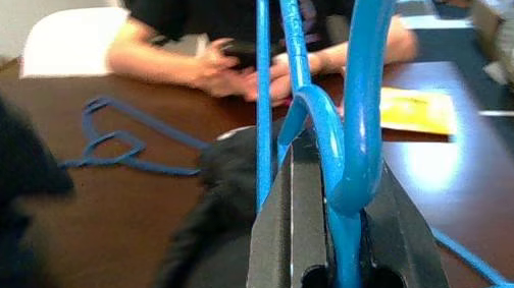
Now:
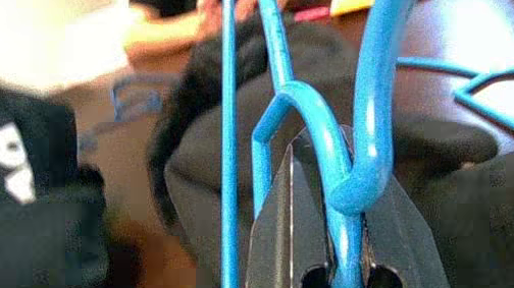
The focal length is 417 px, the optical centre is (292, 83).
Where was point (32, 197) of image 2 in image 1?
out of view
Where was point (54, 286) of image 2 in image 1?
out of view
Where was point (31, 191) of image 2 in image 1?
out of view
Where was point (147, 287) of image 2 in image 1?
out of view
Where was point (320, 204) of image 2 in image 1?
on the gripper
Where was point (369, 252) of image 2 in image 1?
on the gripper
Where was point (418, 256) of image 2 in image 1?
on the gripper
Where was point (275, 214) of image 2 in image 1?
on the gripper
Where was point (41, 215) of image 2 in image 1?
out of view
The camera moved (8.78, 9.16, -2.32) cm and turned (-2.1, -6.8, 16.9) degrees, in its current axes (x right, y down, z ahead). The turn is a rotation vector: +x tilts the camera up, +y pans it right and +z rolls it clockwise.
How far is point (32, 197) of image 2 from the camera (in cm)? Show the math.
Match in image 1: out of view, so can't triangulate
Depth by eye ≈ 27.5 cm
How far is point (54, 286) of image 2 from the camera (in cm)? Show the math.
Match in image 1: out of view, so can't triangulate
Depth by eye ≈ 23.4 cm
